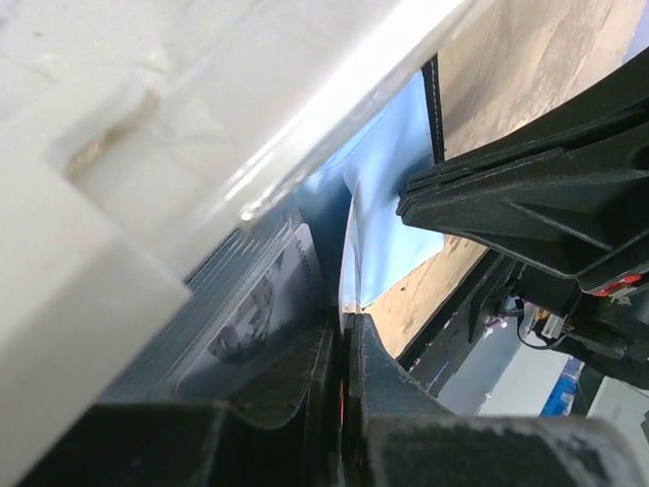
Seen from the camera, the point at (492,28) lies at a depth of 18.8 cm.
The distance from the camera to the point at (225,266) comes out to 11.1 cm.
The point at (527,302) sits 43.3 cm from the camera.
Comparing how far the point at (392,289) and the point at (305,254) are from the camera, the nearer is the point at (305,254).
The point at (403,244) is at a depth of 19.6 cm.
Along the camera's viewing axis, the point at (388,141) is 14.7 cm out.
